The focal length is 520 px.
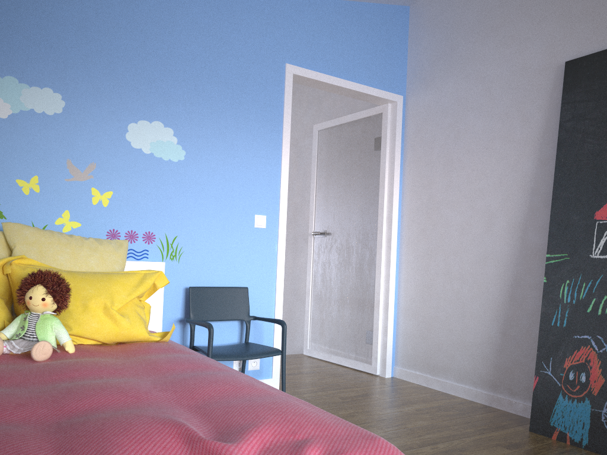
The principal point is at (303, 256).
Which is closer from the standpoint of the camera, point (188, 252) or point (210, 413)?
point (210, 413)

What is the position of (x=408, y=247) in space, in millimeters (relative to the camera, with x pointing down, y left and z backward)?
(-63, -783, -3908)

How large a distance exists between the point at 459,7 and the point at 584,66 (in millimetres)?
1131

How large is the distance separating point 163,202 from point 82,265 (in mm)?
706

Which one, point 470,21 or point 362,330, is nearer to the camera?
point 470,21

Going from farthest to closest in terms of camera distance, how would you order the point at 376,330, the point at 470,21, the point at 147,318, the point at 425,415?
the point at 376,330 > the point at 470,21 > the point at 425,415 > the point at 147,318

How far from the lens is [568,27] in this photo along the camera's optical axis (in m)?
2.93

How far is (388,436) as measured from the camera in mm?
2587

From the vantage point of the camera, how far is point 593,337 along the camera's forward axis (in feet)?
8.42

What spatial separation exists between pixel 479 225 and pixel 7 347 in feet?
8.89

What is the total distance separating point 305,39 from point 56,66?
1589 millimetres

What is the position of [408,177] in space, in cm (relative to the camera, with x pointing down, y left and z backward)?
(-59, -79, -394)

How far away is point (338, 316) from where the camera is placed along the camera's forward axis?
14.3ft

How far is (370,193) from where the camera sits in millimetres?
4117

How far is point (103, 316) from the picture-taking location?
2.13 meters

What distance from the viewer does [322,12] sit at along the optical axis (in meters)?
3.57

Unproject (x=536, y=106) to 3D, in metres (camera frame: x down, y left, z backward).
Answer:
(-0.88, -1.36, -3.07)

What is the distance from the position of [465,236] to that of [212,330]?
70.8 inches

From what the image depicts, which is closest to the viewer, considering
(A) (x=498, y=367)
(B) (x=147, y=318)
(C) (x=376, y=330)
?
(B) (x=147, y=318)

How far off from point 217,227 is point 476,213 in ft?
5.44

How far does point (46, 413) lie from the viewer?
1.27 meters

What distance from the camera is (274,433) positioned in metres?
1.20
